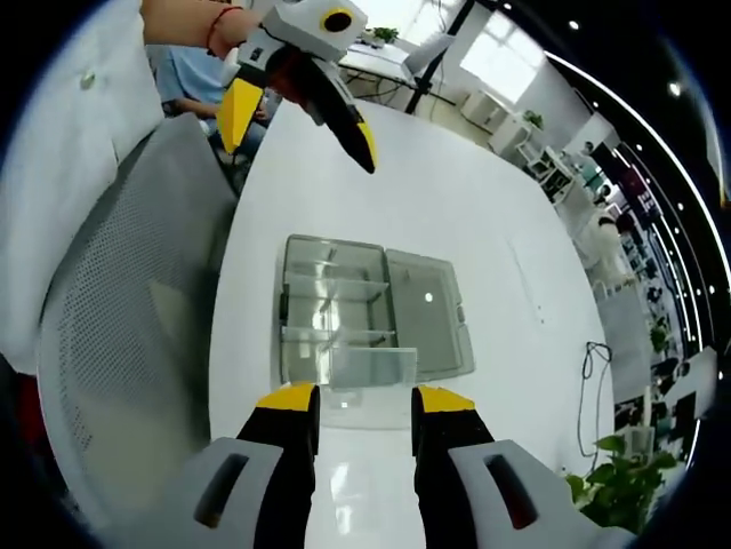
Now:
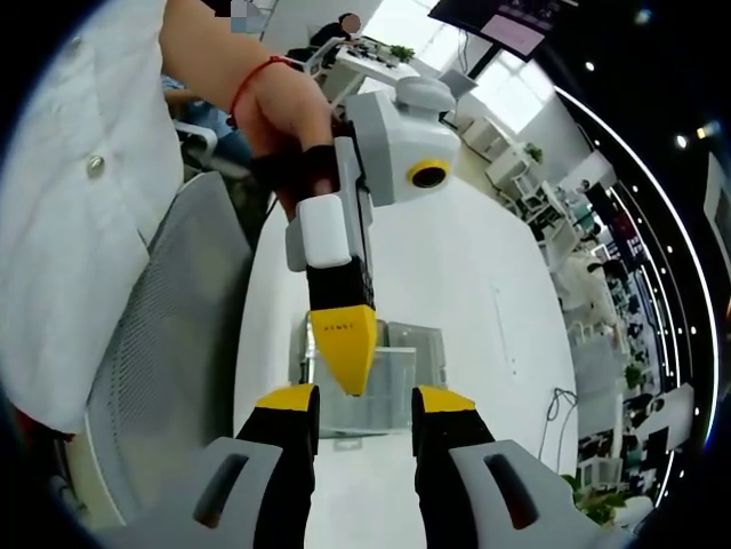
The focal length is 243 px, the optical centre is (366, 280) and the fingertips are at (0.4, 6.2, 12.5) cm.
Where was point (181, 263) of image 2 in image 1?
[155, 200]
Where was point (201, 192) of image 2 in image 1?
[180, 131]
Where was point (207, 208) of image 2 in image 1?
[186, 147]
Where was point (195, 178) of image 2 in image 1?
[175, 119]
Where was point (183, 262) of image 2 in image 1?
[158, 199]
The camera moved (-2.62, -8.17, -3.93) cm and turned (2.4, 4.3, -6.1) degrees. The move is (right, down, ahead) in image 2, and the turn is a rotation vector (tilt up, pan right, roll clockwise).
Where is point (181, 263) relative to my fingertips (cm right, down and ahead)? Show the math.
Match in image 1: (155, 200)
Lens distortion: too large to triangulate
Depth by eye ≈ 18.5 cm
Right of the camera ≈ -18.0 cm
Down from the camera ≈ -1.6 cm
Offset = (right, down, depth) − fingertips = (-18.0, -1.6, 18.5) − (0.4, 6.2, 12.5) = (-18.4, -7.8, 6.0) cm
Between the fingers? no
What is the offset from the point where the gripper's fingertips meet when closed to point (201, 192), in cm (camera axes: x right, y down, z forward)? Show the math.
Match in image 1: (180, 131)
Lens distortion: too large to triangulate
Depth by eye ≈ 19.7 cm
Right of the camera ≈ -17.0 cm
Down from the camera ≈ -9.1 cm
Offset = (right, down, depth) − fingertips = (-17.0, -9.1, 19.7) − (0.4, 6.2, 12.5) = (-17.4, -15.3, 7.2) cm
Between the fingers? no
